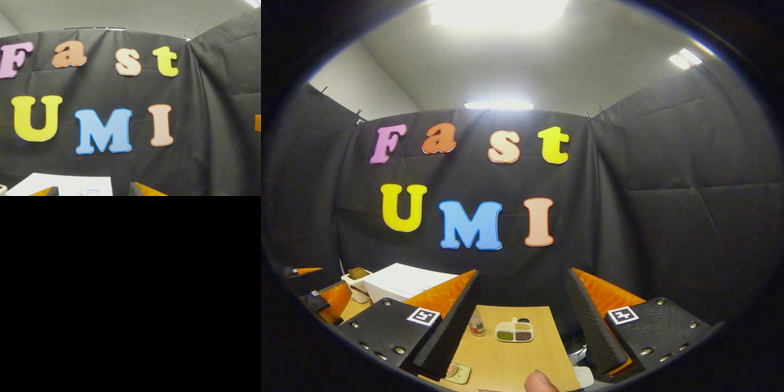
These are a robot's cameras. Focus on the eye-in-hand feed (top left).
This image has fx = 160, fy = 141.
- If I'm looking through this camera, how far away is the spot at pixel x=18, y=171 in centimeters? Leave out the unit.
= 70.6
- Camera-to-spot at pixel x=105, y=153 range in centimeters? Leave out the unit.
= 93.0
- Where along the depth axis is the spot at pixel x=142, y=51, counting from the camera in centimeters? Leave out the unit.
= 125.5
